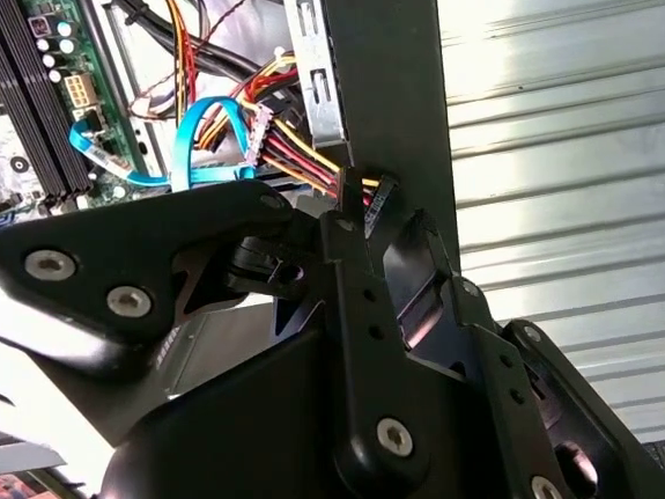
Tell me the distance from the camera to the surface at 12,7. (in centimetres) Answer: 28.2
How far from the camera would you say the surface at 182,258 is, in centimetres? Answer: 8.6
Give the depth of the surface at 399,448 relative to the camera. (in centimetres) Answer: 6.5
From the camera's point of view, which is nearer: the surface at 570,166 or the surface at 596,483? Answer: surface at 596,483
